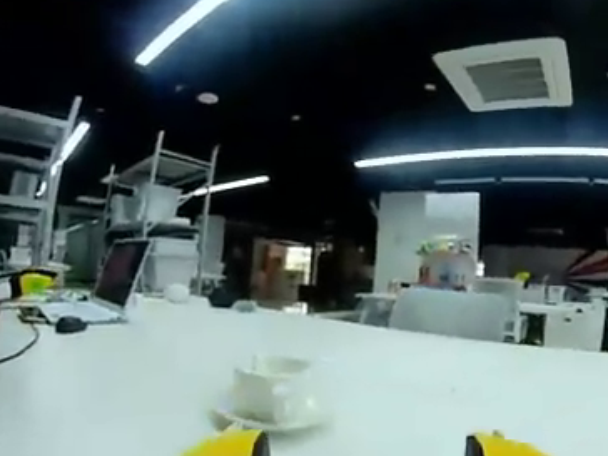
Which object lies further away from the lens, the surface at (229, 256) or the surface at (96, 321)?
The surface at (229, 256)
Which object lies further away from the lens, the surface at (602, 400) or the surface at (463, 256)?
The surface at (463, 256)
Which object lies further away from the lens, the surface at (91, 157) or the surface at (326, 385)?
The surface at (91, 157)
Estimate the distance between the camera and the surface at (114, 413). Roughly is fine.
35 centimetres
